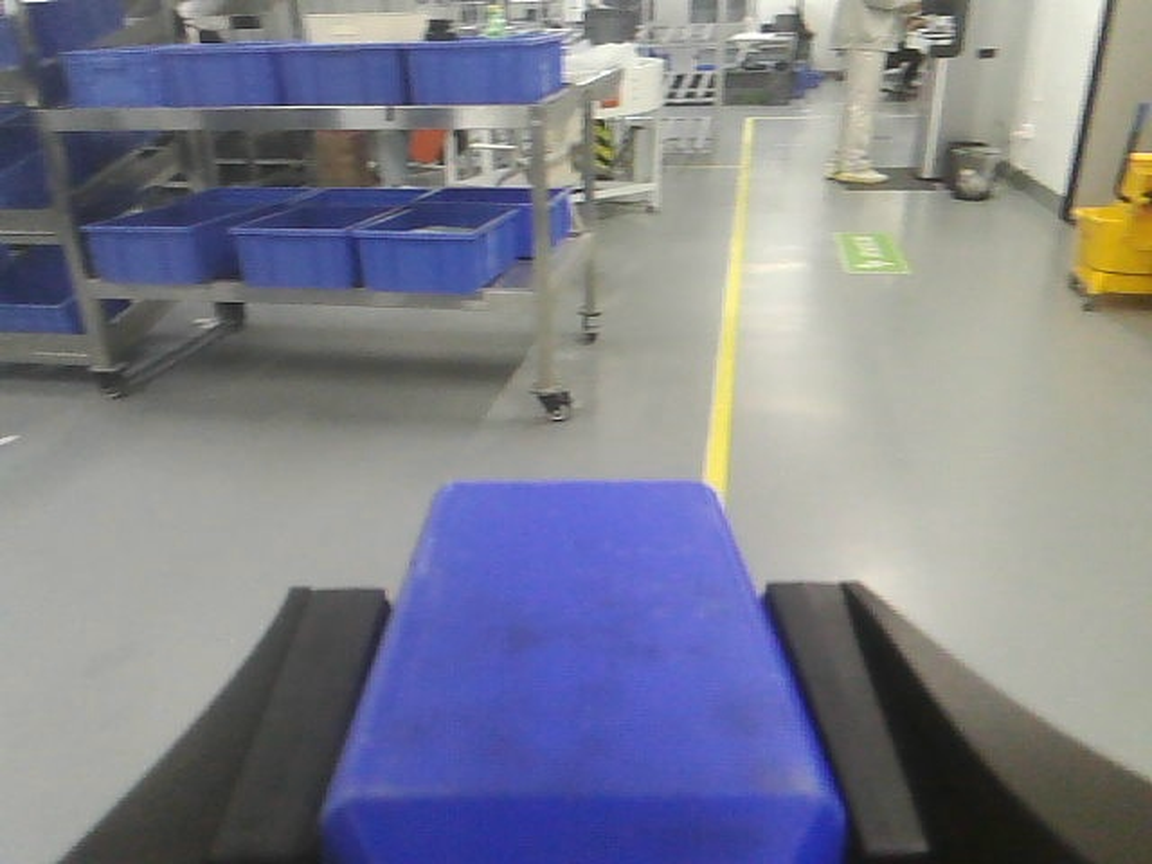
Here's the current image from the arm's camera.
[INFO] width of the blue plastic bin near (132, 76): 14.4 centimetres
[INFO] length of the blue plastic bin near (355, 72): 33.5 centimetres
